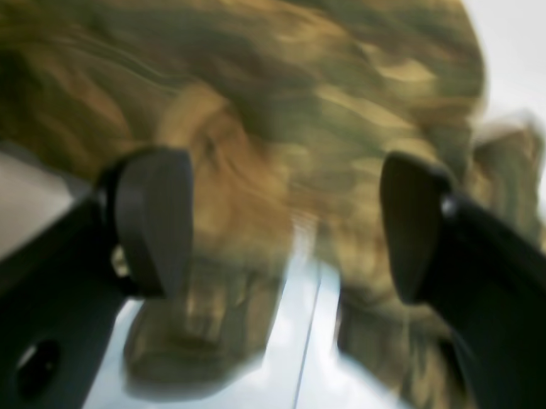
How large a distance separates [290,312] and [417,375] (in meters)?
0.105

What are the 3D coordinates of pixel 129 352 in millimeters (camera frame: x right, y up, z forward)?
(-91, -94, 222)

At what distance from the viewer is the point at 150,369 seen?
223 mm

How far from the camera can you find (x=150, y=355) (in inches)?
8.80

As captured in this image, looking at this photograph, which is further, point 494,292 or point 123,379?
point 123,379

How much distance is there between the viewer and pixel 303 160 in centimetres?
24.2

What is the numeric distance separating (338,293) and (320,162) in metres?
0.094

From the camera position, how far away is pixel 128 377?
0.221 meters

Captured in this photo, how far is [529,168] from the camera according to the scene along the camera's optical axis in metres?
0.271

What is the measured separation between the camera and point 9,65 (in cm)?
20.7

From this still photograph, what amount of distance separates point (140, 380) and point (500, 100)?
13.36 inches

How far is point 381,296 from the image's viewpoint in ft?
0.789

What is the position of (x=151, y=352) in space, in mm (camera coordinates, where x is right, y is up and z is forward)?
(-78, -95, 224)

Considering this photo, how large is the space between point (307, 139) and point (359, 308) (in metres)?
0.126

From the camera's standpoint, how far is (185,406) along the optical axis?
22.4 cm

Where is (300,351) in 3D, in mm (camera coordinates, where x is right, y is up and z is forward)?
(20, -102, 238)

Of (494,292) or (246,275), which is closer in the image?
(494,292)

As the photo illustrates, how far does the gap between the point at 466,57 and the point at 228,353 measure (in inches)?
11.28

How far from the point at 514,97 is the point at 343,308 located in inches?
8.81

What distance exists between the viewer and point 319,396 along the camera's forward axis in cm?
23.8

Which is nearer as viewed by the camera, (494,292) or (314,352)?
(494,292)
